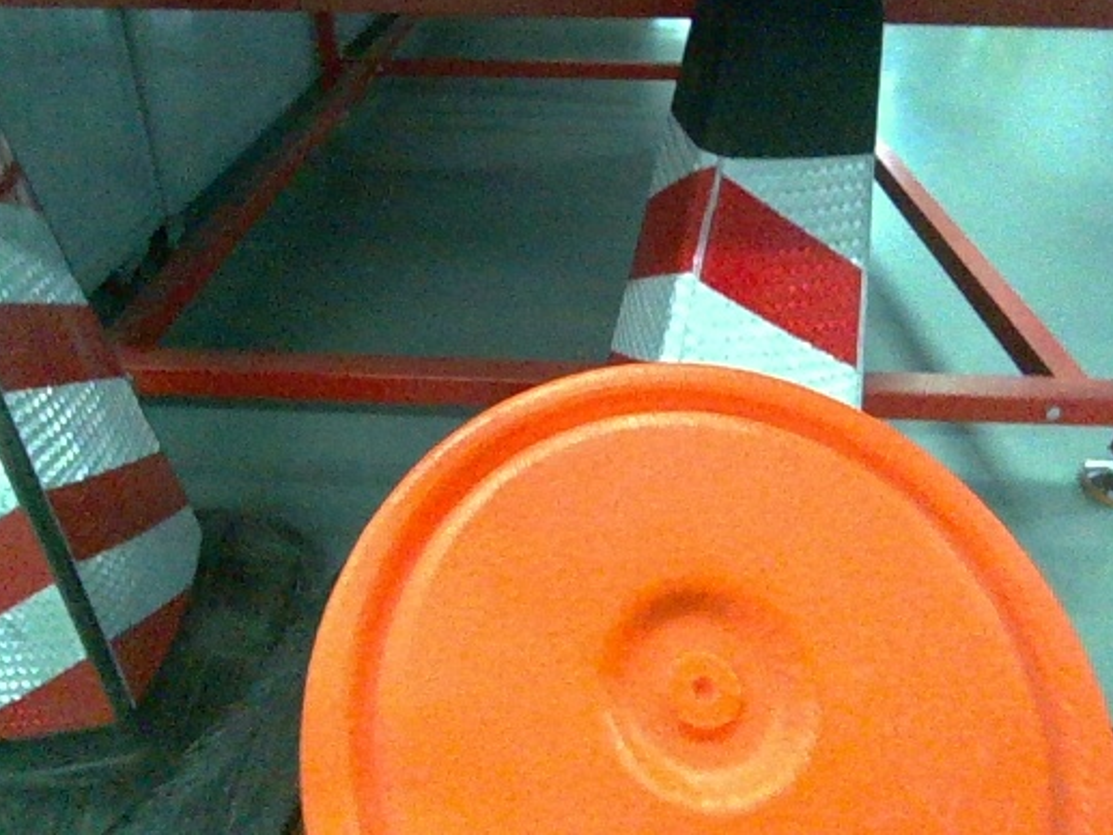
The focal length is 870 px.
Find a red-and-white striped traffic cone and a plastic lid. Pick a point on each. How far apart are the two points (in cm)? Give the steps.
Red-and-white striped traffic cone: at (758, 149), depth ~ 49.1 cm
Plastic lid: at (715, 629), depth ~ 6.8 cm
Difference across the image ~ 17.0 cm
Depth difference = 49.1 - 6.8 = 42.3 cm
Straight-line distance = sqrt(difference across the image**2 + depth difference**2) = sqrt(17.0**2 + 42.3**2) = 45.6 cm
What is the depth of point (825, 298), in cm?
53.0
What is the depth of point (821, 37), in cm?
47.1
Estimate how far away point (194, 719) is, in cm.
66.7
